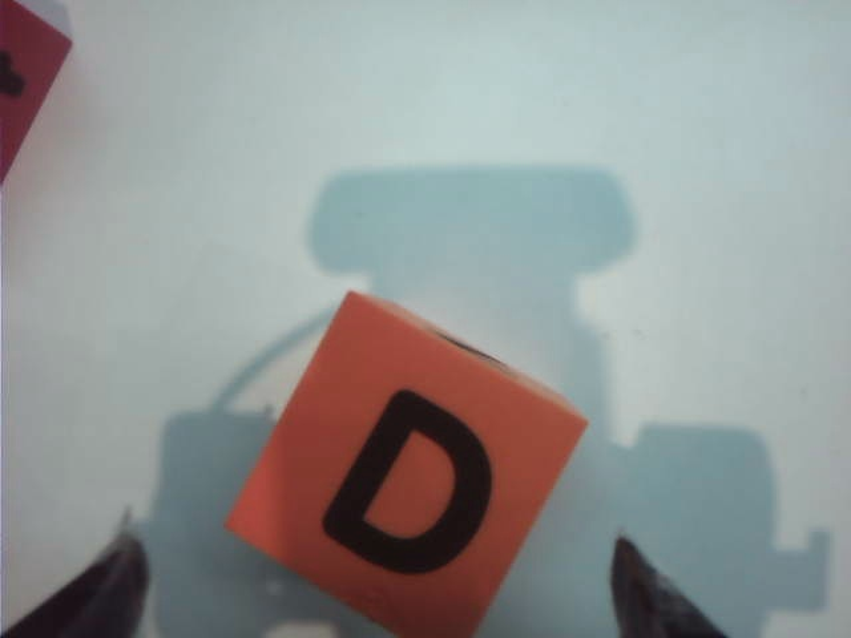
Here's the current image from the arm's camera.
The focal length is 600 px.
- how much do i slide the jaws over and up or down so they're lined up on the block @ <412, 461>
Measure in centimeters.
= right 0.5 and up 0.0
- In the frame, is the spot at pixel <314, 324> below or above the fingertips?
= above
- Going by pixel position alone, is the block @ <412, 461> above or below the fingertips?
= above
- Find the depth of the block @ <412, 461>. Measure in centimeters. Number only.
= 11.2
